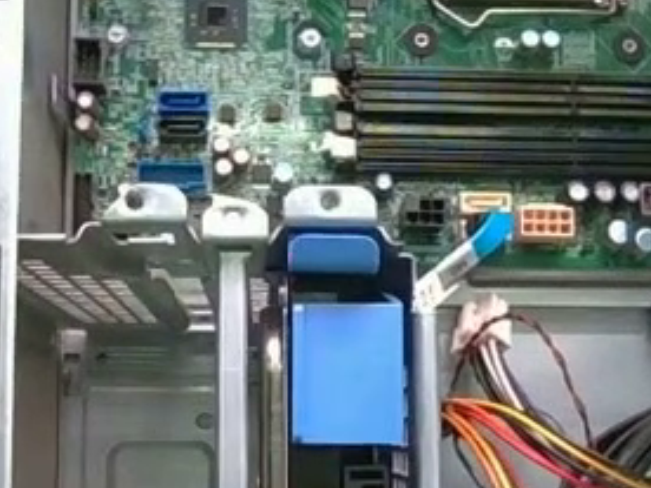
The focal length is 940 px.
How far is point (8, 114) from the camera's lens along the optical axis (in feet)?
0.557

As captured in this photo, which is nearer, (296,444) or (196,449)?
(296,444)

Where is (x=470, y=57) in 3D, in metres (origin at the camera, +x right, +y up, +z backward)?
(0.052, 0.066, -0.342)

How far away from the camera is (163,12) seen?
0.338 metres

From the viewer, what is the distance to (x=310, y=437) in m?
0.172

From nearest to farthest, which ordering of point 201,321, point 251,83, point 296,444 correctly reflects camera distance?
point 296,444 → point 201,321 → point 251,83

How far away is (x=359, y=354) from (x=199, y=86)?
0.595ft

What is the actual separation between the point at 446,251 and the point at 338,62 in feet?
0.249

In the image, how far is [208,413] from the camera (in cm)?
32.4

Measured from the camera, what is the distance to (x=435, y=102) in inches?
13.09

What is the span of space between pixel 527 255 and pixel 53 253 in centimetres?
18.9

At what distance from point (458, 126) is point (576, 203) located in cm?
5.0

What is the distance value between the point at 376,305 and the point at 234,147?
16.2 cm

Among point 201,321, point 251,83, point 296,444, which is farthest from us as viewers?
point 251,83

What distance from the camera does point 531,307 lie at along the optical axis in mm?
336

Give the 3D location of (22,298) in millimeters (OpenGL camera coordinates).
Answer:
(-81, -15, -248)

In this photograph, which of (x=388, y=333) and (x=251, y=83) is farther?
(x=251, y=83)

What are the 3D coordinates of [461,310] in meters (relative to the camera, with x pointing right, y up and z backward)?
(0.048, -0.024, -0.330)

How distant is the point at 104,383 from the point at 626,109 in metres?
0.208

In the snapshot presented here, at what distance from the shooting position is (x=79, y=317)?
0.292 m

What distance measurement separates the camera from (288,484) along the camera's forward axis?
174mm

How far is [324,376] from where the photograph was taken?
0.174 meters

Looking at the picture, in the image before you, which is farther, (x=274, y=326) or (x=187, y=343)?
(x=187, y=343)
